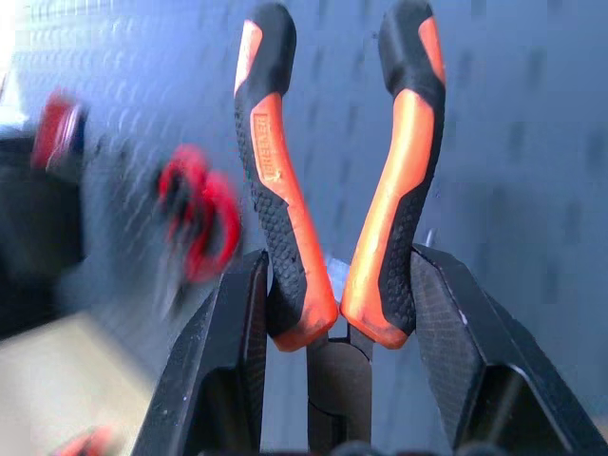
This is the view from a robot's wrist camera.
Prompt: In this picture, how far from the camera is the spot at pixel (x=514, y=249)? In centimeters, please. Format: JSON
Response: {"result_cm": 14.1}

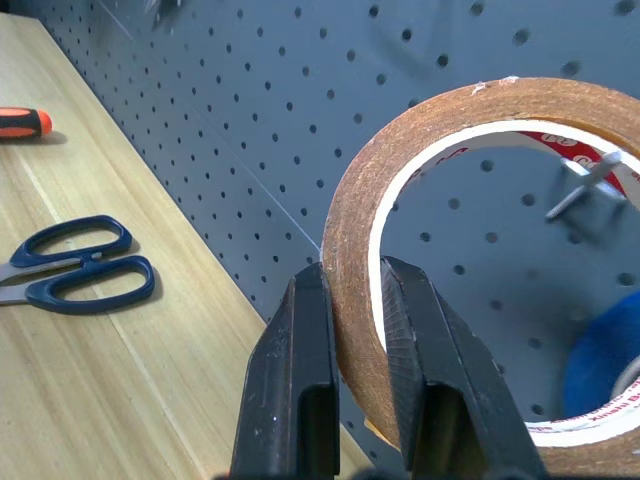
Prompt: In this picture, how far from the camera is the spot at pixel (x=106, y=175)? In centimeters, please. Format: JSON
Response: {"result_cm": 34.9}

